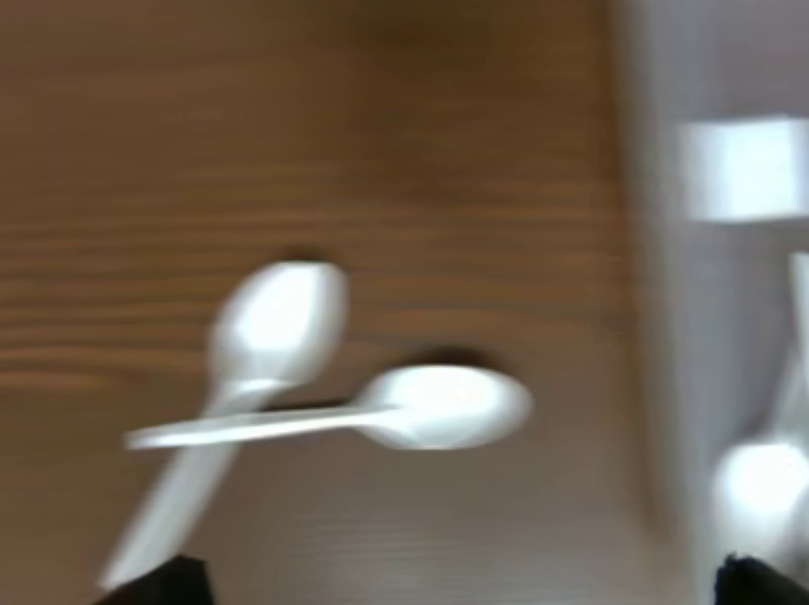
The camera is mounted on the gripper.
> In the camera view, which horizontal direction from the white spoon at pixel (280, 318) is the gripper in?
Right.
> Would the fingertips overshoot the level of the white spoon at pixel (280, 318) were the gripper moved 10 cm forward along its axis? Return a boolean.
False
